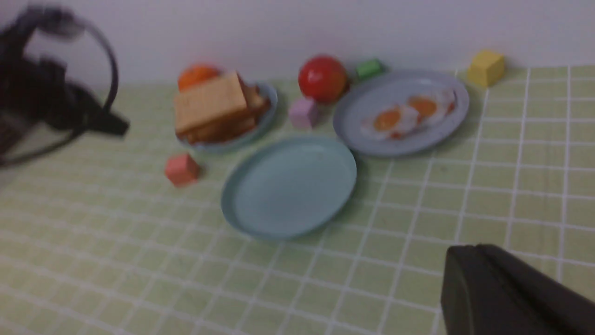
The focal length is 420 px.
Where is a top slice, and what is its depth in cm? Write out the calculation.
Pixel: (211, 101)
Edge pixels: (175, 114), (243, 89)
Size in the image = √((243 - 175)² + (114 - 89)²) = 72 px
Actual size ≈ 11.4 cm
Distance from the camera = focal length · actual size / size in the image = 420 · 11.4 / 72 = 66.5 cm
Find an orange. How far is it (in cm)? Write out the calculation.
Pixel: (199, 73)
Edge pixels: (178, 82), (213, 67)
Size in the image = √((213 - 178)² + (82 - 67)²) = 38 px
Actual size ≈ 7.1 cm
Distance from the camera = focal length · actual size / size in the image = 420 · 7.1 / 38 = 78.5 cm
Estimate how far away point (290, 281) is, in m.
0.467
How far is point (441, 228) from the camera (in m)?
0.453
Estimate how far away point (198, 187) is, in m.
0.632
